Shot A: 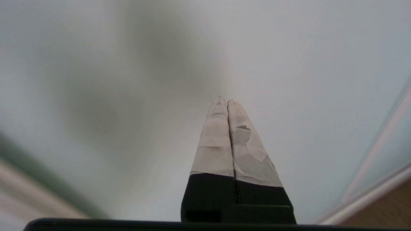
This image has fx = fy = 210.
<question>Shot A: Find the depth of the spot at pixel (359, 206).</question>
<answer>919 millimetres</answer>
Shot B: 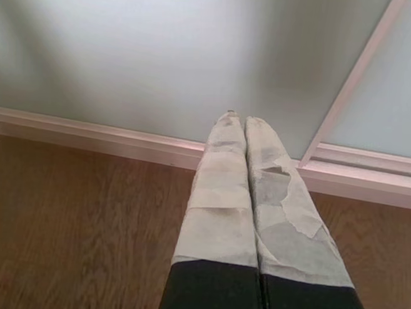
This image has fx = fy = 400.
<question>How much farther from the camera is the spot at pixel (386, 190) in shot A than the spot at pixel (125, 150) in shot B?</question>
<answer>157 millimetres</answer>
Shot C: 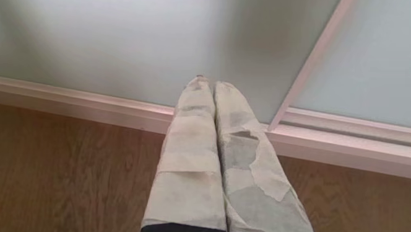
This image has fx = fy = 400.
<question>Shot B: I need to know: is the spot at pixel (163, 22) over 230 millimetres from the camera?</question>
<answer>yes</answer>
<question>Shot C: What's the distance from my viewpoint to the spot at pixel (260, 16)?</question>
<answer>458 millimetres</answer>
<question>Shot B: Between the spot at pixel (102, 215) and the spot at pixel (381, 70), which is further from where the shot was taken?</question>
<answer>the spot at pixel (102, 215)</answer>
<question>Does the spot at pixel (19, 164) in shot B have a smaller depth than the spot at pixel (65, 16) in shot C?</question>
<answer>no</answer>
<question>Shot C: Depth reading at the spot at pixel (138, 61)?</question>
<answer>579 millimetres</answer>
